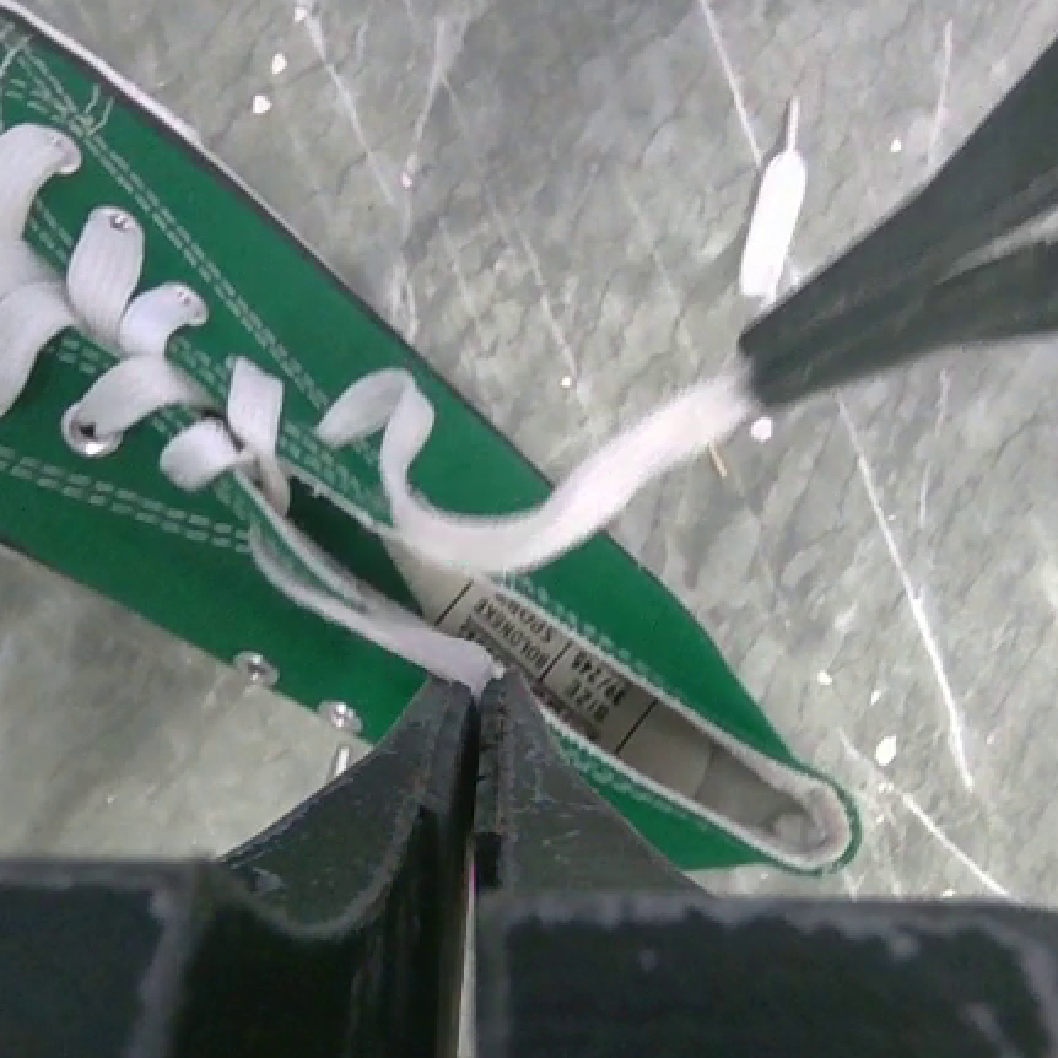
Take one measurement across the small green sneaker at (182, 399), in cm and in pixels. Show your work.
Physical size: about 7.8 cm
Endpoints: (86, 585), (276, 222)
Size in pixels = sqrt((276 - 86)^2 + (585 - 222)^2) = 410 px
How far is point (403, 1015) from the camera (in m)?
0.065
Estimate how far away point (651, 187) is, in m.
0.271
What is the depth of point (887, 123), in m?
0.303
